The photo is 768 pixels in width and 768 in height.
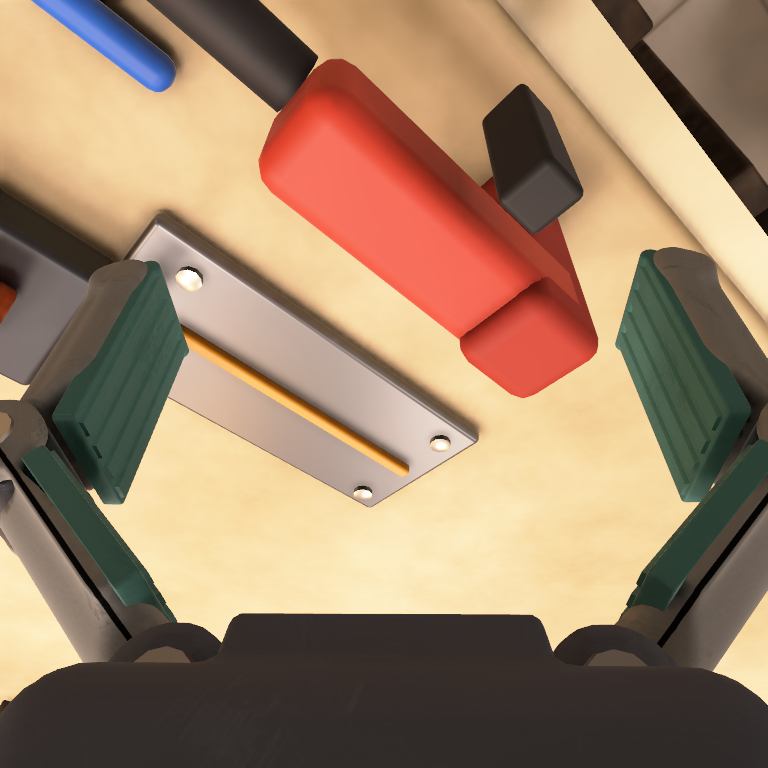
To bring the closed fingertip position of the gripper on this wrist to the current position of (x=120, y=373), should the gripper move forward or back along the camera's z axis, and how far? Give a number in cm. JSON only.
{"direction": "back", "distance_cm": 2.4}

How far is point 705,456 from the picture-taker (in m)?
0.10

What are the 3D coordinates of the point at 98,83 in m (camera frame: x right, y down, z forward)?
(-0.144, -0.152, 0.318)

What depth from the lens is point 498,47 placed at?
0.30 m

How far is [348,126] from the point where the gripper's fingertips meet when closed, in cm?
11.4

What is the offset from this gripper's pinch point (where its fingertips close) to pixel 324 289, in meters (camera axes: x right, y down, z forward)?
(-0.041, -0.043, 0.268)

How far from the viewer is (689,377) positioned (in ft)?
0.34

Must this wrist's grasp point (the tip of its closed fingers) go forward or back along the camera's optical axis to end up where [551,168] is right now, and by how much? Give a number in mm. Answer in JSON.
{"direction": "forward", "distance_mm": 60}

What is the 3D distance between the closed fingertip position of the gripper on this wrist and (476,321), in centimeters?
14.8

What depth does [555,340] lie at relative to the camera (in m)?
0.27

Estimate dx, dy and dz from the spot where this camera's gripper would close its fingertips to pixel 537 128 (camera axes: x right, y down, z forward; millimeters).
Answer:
(48, -67, 75)

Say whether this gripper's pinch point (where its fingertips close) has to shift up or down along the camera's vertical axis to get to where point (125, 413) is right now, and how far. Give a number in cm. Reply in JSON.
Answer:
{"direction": "down", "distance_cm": 2.3}

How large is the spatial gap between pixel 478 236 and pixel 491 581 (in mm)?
490

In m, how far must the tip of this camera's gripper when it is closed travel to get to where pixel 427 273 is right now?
0.13

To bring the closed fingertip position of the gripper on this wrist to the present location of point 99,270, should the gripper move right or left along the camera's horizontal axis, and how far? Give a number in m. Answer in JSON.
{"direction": "left", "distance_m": 0.060}

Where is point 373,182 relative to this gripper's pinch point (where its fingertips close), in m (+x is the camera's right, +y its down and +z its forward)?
(-0.007, -0.057, 0.099)

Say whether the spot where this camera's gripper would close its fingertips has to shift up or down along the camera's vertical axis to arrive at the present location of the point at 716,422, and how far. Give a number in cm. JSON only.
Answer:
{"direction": "down", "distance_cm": 2.4}

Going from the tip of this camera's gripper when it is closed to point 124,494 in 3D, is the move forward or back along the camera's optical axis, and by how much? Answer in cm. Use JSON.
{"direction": "back", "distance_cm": 2.2}

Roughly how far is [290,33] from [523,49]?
0.12 metres

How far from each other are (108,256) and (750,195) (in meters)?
0.45
